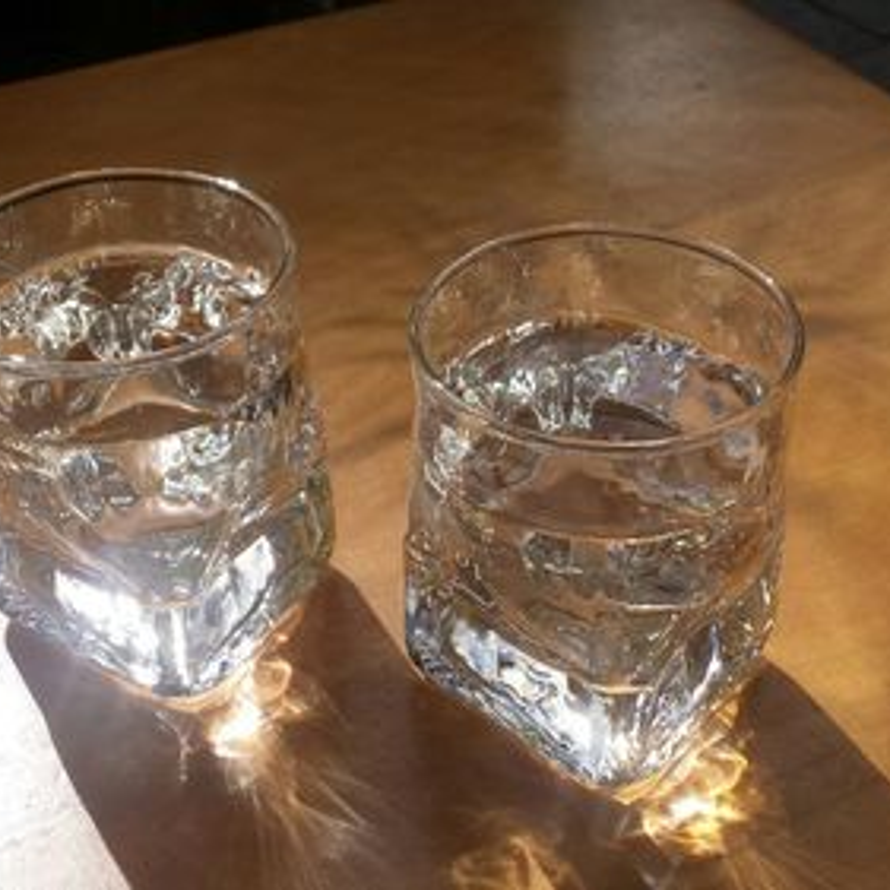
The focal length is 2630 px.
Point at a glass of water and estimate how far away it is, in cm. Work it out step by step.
Location: (597, 486)
Edge pixels: (584, 777), (609, 232)
Size in pixels = √((609 − 584)² + (777 − 232)²) = 546 px
Real size ≈ 11.1 cm
Distance from the camera = focal length × real size ÷ size in pixels = 2630 × 11.1 ÷ 546 = 53.5 cm
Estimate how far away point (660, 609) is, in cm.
51.9
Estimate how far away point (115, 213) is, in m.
0.59
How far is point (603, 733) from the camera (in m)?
0.53
